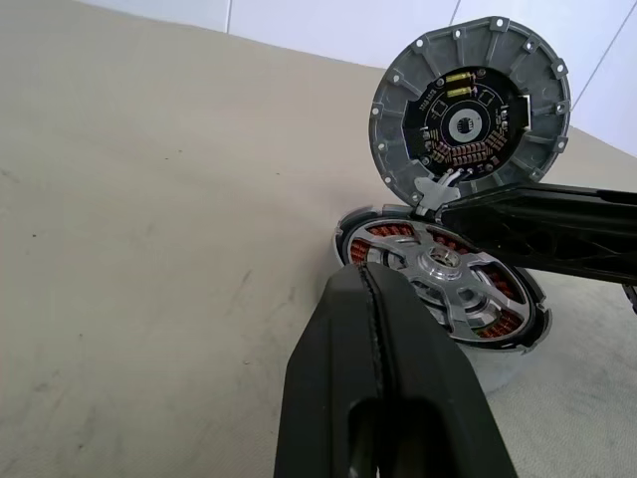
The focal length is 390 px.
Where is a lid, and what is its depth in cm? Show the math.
Position in the image: (470, 114)
Edges: (369, 134), (567, 85)
Span in the image = sqrt((567 - 369)**2 + (134 - 85)**2) = 204 px
True span ~ 9.0 cm
Depth = focal length * true span / span in the image = 390 * 9.0 / 204 = 17.2 cm
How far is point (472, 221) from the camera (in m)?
0.142
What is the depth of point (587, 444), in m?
0.137
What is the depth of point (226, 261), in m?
0.162
